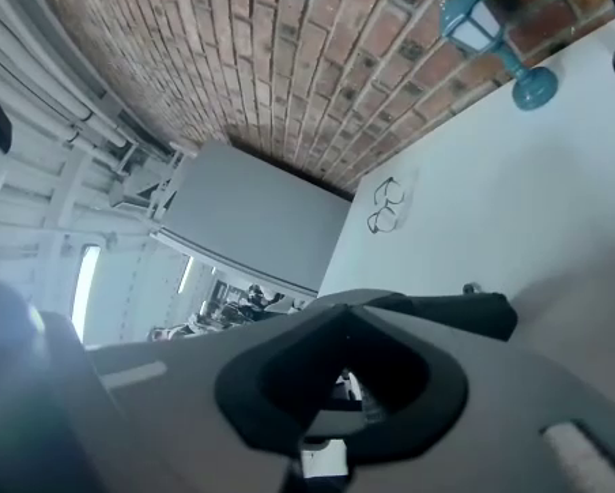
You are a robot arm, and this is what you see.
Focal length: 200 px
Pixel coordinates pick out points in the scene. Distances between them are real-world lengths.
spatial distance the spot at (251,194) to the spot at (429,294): 86.2 cm
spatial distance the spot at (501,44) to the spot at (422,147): 31.8 cm
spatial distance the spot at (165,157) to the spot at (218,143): 164.2 cm
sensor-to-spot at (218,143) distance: 90.9 cm
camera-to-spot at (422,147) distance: 40.9 cm
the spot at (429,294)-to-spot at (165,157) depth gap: 172.4 cm
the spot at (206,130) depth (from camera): 103.3 cm
